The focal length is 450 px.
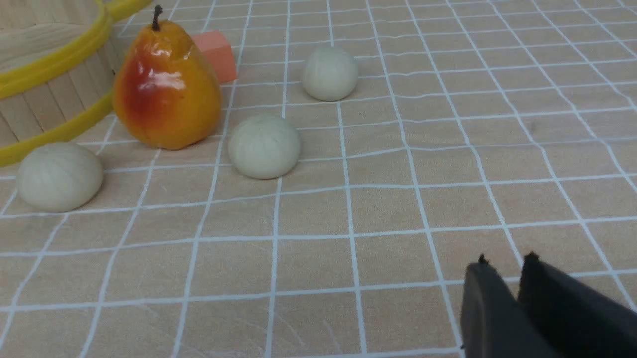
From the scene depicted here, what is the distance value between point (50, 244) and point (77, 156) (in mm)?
64

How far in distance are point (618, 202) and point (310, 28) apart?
0.351m

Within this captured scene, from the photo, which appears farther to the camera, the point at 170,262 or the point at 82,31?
the point at 82,31

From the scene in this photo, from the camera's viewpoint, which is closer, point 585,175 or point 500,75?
point 585,175

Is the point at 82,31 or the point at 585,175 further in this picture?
the point at 82,31

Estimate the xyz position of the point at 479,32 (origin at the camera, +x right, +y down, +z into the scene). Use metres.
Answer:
(0.171, -0.162, 0.485)

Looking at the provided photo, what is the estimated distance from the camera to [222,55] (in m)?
0.419

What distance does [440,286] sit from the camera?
259 mm

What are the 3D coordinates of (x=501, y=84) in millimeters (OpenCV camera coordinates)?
(164, -90, 409)

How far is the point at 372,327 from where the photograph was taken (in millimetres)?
242

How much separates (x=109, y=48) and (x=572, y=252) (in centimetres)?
39.2

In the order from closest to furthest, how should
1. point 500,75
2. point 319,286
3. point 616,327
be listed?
point 616,327, point 319,286, point 500,75

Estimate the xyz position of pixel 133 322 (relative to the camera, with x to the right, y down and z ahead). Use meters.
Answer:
(-0.104, 0.077, 0.251)

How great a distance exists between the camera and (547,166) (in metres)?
0.327

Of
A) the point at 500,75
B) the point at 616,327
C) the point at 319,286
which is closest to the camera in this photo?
the point at 616,327

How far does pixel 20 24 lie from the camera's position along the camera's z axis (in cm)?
47.5

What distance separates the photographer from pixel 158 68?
0.321 metres

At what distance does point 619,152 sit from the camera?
33.5 cm

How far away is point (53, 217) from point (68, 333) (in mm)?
99

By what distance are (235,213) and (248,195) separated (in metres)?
0.018

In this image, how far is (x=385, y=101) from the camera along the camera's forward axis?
398 mm

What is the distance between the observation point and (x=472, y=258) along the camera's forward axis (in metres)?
0.272

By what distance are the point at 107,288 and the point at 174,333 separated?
56 mm
